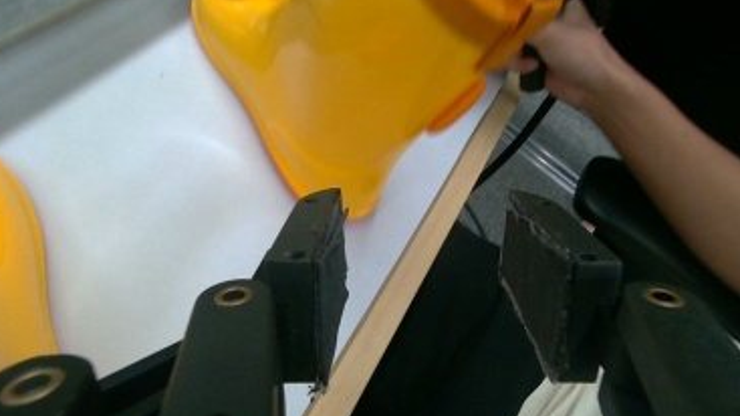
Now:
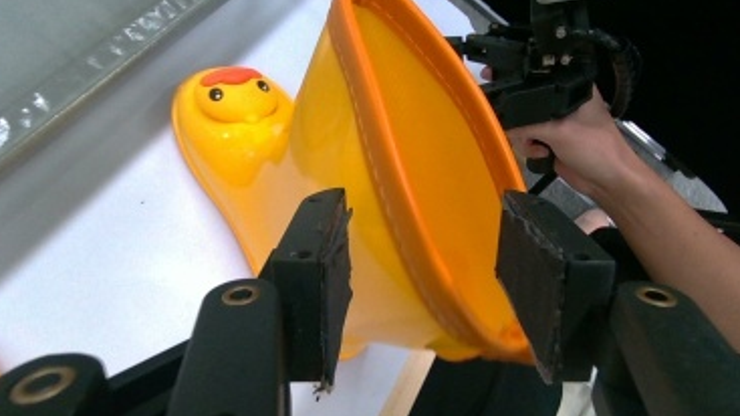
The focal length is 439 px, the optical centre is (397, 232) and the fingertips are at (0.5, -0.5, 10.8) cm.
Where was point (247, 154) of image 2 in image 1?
[258, 24]
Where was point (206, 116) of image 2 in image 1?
out of view
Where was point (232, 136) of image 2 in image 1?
[246, 8]
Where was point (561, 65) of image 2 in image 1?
out of view
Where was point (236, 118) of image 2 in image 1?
out of view
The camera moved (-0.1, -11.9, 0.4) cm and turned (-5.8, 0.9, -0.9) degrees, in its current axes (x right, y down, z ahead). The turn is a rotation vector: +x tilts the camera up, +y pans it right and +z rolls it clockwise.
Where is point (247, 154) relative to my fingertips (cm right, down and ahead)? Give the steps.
Match in image 1: (258, 24)
Lens distortion: small
Without the rotation = (258, 24) rotated by (5.8, -0.9, 0.9) degrees = (246, -37)
Shift in y = -37 - 154 = -191 px
Pixels from centre = -37 - 232 = -269 px
Depth = (focal length * move down - pixels from centre * move ahead) / shift = (439 * (-11.9) - (-269) * 0.4) / (-191) = (-5224.1 - (-107.6)) / (-191) = -5116.5 / (-191) = 26.8 cm
Right of the camera = (x - centre x) * depth / focal length = (247 - 397) * 26.8 / 439 = -9.2 cm
Down from the camera = (y - centre y) * depth / focal length = (154 - 232) * 26.8 / 439 = -4.8 cm
Offset = (right, down, depth) - fingertips = (-9.2, -4.8, 26.8) - (0.5, -0.5, 10.8) = (-9.7, -4.3, 16.0) cm
Would the fingertips close on that exact spot? no
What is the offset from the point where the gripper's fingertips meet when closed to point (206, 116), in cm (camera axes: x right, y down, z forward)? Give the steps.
Match in image 1: out of view, so can't triangulate
Estimated depth ~ 26.4 cm
Right of the camera ~ -11.6 cm
Down from the camera ~ -7.1 cm
Offset = (right, down, depth) - fingertips = (-11.6, -7.1, 26.4) - (0.5, -0.5, 10.8) = (-12.1, -6.6, 15.6) cm
Would the fingertips close on that exact spot? no
